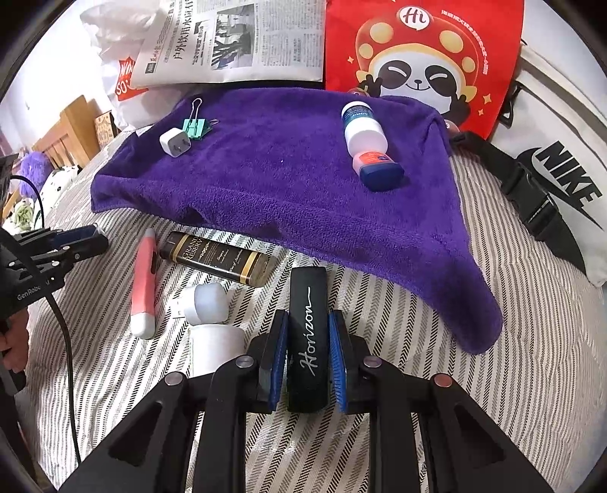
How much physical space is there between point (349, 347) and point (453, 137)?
262 millimetres

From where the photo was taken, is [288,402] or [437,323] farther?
[437,323]

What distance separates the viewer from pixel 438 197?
0.467ft

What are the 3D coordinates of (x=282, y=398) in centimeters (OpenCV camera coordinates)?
(-1.4, 7.2, 10.3)

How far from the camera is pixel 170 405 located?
4.9 centimetres

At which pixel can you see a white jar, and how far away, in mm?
(213, 349), 95 mm

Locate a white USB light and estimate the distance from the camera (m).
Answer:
[206, 303], 0.110 m

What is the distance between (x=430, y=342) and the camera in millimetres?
114

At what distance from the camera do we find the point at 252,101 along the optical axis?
0.252 m

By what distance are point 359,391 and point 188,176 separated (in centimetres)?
22.2

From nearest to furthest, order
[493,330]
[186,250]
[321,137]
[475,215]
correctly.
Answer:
1. [493,330]
2. [186,250]
3. [475,215]
4. [321,137]

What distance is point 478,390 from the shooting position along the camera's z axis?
0.094m

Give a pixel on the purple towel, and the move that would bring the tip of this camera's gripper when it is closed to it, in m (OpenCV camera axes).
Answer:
[287, 177], offset (-0.018, -0.102, 0.055)

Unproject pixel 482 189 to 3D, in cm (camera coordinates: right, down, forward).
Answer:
(18.7, -7.3, 19.2)

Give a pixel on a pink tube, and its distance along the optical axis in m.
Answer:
[145,288], 0.126 m

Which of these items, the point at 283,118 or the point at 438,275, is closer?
the point at 438,275

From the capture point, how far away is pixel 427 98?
7.91 inches

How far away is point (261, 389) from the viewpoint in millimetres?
66

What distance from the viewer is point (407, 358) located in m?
0.111

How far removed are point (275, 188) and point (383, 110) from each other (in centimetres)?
16.4

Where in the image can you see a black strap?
(532,197)

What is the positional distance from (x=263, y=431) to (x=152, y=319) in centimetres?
9.3
